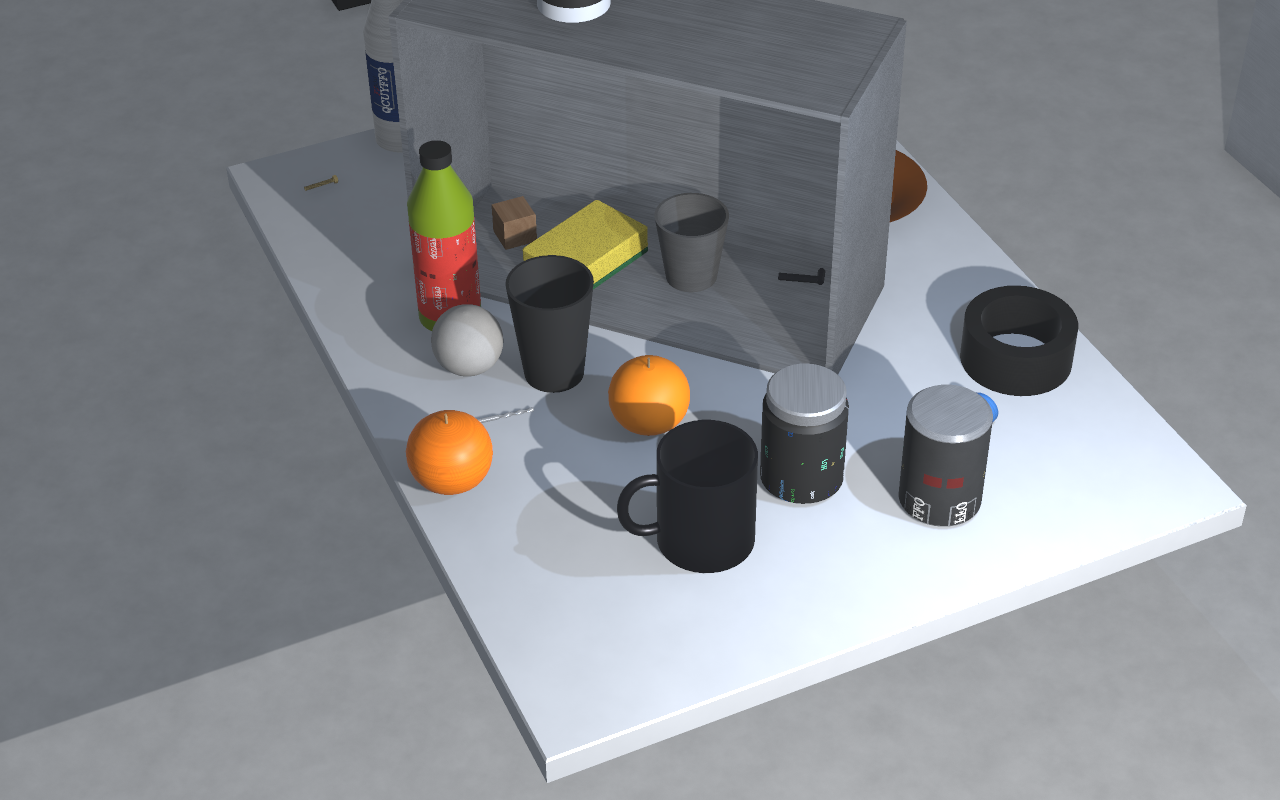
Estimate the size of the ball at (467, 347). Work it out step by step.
Actual size ≈ 6.7 cm
Edge pixels: (467, 304), (467, 375)
Size in pixels = 375 − 304 = 71 px
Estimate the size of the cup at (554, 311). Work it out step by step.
Actual size ≈ 12.8 cm
Edge pixels: (543, 256), (571, 388)
Size in pixels = √((571 − 543)² + (388 − 256)²) = 135 px
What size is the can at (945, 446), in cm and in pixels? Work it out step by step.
Actual size ≈ 12.6 cm
Edge pixels: (935, 525), (953, 385)
Size in pixels = √((953 − 935)² + (525 − 385)²) = 141 px
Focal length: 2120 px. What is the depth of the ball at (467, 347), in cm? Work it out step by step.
Distance from the camera = focal length × actual size / size in pixels = 2120 × 6.7 / 71 = 200.1 cm
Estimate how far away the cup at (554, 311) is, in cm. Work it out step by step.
Distance from the camera = focal length × actual size / size in pixels = 2120 × 12.8 / 135 = 201.0 cm
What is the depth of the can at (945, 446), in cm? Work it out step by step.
Distance from the camera = focal length × actual size / size in pixels = 2120 × 12.6 / 141 = 189.4 cm
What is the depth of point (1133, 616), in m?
2.98
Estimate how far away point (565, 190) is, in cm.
221.8
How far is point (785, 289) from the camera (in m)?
2.12
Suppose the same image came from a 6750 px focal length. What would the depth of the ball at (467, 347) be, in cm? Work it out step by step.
Distance from the camera = focal length × actual size / size in pixels = 6750 × 6.7 / 71 = 637.0 cm
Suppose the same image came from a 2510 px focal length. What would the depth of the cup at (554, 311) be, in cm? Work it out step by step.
Distance from the camera = focal length × actual size / size in pixels = 2510 × 12.8 / 135 = 238.0 cm
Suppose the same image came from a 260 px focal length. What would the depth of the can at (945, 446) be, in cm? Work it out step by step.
Distance from the camera = focal length × actual size / size in pixels = 260 × 12.6 / 141 = 23.2 cm
